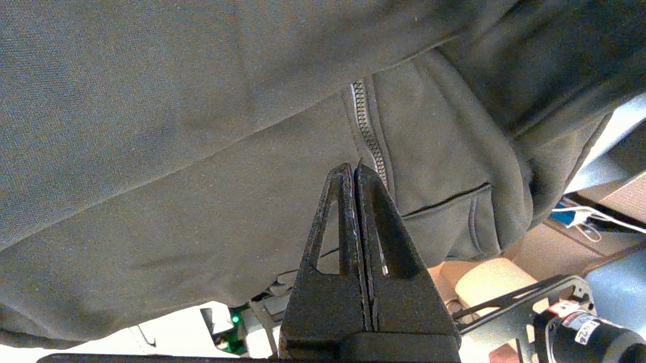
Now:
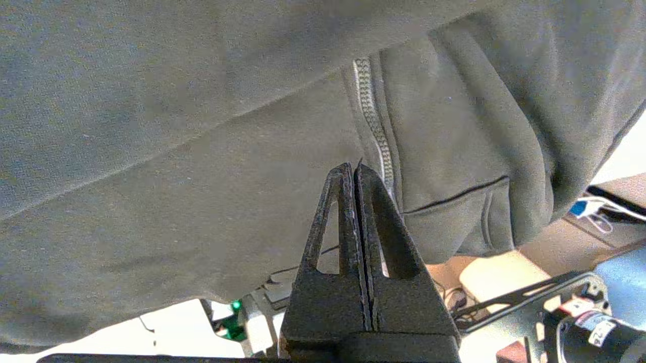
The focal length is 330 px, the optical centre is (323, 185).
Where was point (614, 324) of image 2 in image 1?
[598, 323]
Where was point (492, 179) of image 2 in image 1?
[475, 185]
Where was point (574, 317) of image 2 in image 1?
[561, 318]
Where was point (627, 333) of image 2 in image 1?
[610, 331]
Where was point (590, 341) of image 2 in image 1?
[576, 339]
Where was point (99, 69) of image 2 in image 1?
[145, 95]
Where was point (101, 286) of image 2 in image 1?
[130, 284]
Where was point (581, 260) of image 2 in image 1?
[572, 268]
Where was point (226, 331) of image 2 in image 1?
[226, 345]
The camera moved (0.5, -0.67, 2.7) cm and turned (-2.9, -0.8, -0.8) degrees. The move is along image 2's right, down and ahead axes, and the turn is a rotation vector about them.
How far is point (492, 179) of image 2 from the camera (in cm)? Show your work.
Same point in image 1: (475, 185)
Lens distortion: small
With the camera's turn undone = (475, 185) rotated by (2.9, 0.8, 0.8) degrees = (481, 170)
Parallax in x = 481 - 492 = -11 px
Pixels from centre = 481 - 323 = 158 px
Depth = (focal length * move right - pixels from centre * move ahead) / parallax = (330 * 0.5 - 158 * 2.7) / (-11) = (165 - 426.6) / (-11) = -261.6 / (-11) = 23.8 cm
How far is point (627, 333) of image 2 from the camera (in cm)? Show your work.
Same point in image 1: (610, 331)
Lens distortion: small
With the camera's turn undone = (610, 331) rotated by (2.9, 0.8, 0.8) degrees = (610, 317)
Parallax in x = 610 - 627 = -17 px
Pixels from centre = 610 - 323 = 287 px
Depth = (focal length * move right - pixels from centre * move ahead) / parallax = (330 * 0.5 - 287 * 2.7) / (-17) = (165 - 774.9) / (-17) = -609.9 / (-17) = 35.9 cm
